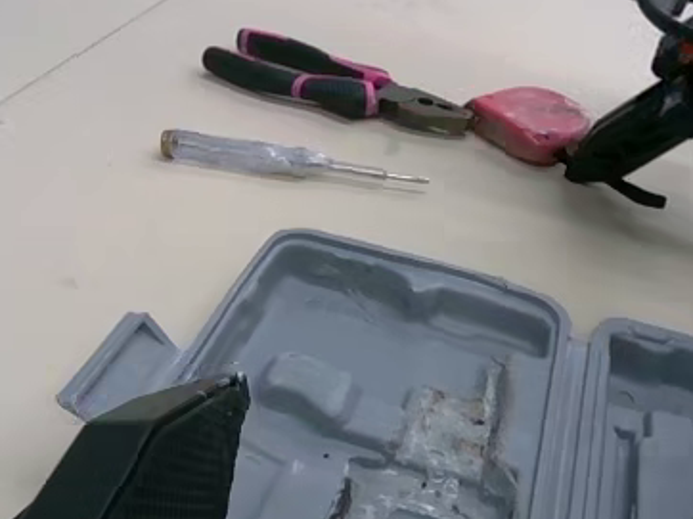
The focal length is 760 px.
For the point at column 659, row 504 and the point at column 510, row 102, which is farther from the camera?
A. the point at column 659, row 504 B. the point at column 510, row 102
B
How far into the scene is the point at column 638, row 426, counting from the camera?
A. 0.119 m B. 0.244 m
B
What's the z-distance of the point at column 383, row 203 from the camera?
A. 0.793 m B. 0.370 m
B
I'd like the distance from the camera to the point at column 592, row 167.
A. 0.628 m B. 0.388 m C. 1.016 m D. 0.239 m
B
What's the as-the-crow-flies distance from the point at column 638, row 426 to the point at column 290, row 282?
A. 0.284 m B. 0.035 m C. 0.070 m D. 0.141 m
D
The point at column 290, row 282 is how far from the camera?
A. 0.300 m B. 0.213 m
A
Depth estimate for the point at column 299, row 263, please.
A. 0.304 m B. 1.191 m C. 0.602 m D. 0.154 m
A
If you stretched a string from the point at column 659, row 504 straight to the point at column 383, row 203, how long would it be?
A. 0.579 m B. 0.341 m C. 0.200 m D. 0.118 m
C
